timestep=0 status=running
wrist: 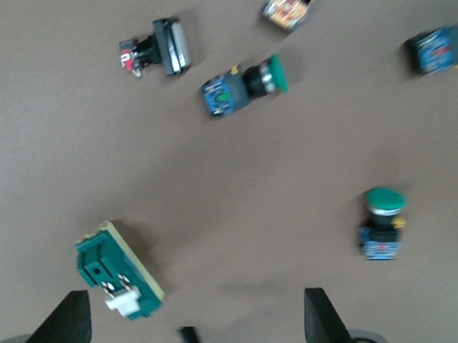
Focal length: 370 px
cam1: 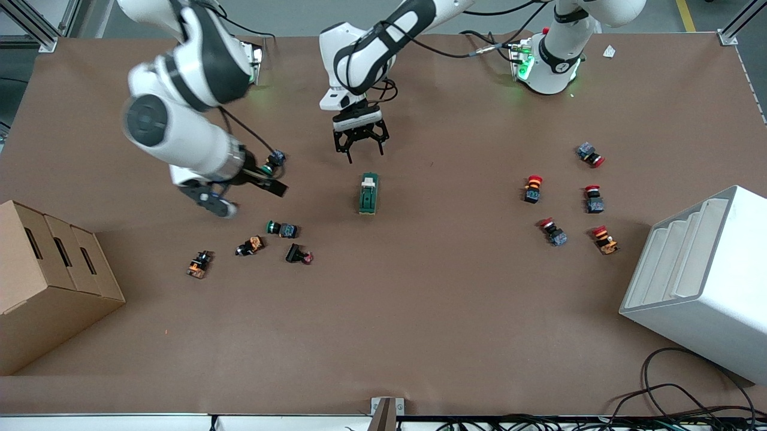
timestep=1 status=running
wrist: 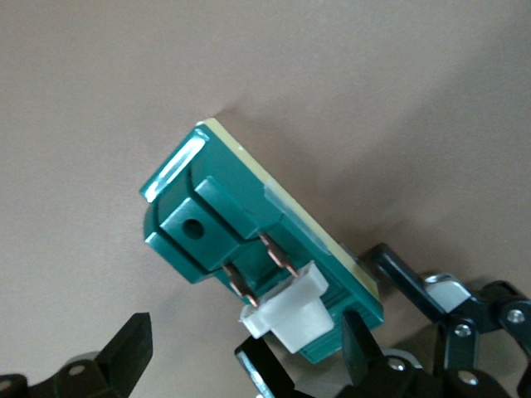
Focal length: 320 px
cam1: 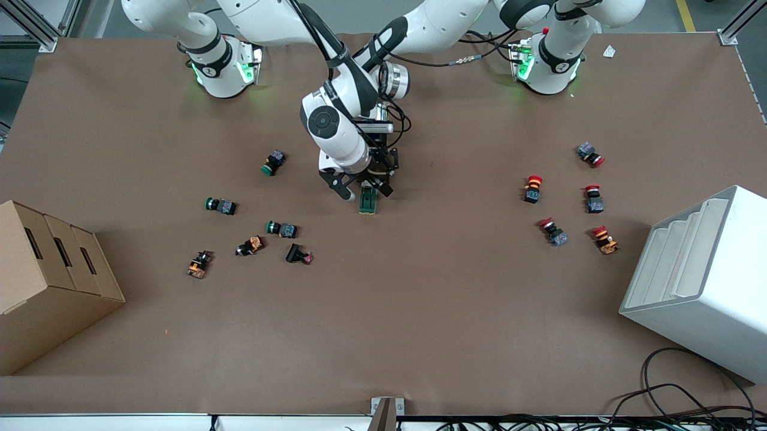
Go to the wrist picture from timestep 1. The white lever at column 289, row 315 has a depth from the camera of 12.7 cm.
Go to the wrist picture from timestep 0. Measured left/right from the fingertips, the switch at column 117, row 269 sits 10.2 cm left.
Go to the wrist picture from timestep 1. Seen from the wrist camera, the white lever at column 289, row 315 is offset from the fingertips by 1.9 cm right.
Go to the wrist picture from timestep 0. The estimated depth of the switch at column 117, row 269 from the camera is 40.1 cm.
